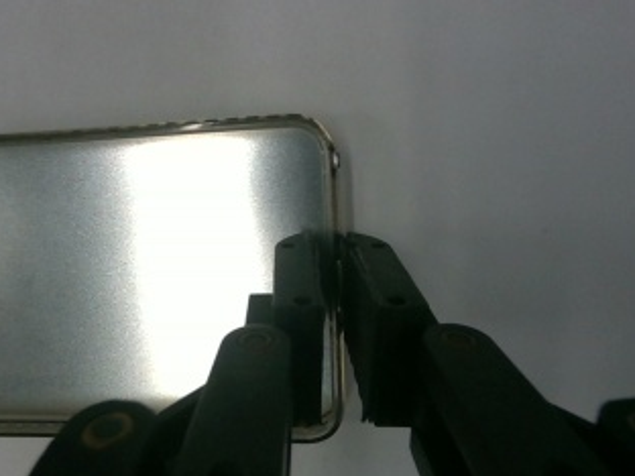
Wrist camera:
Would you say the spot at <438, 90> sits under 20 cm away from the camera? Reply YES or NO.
YES
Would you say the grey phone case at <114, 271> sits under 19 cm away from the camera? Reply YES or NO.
YES
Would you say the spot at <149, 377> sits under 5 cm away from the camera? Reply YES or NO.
NO
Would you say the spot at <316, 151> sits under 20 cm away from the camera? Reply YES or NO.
YES
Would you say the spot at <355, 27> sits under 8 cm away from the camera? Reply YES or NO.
NO
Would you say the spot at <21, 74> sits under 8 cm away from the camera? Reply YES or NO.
NO
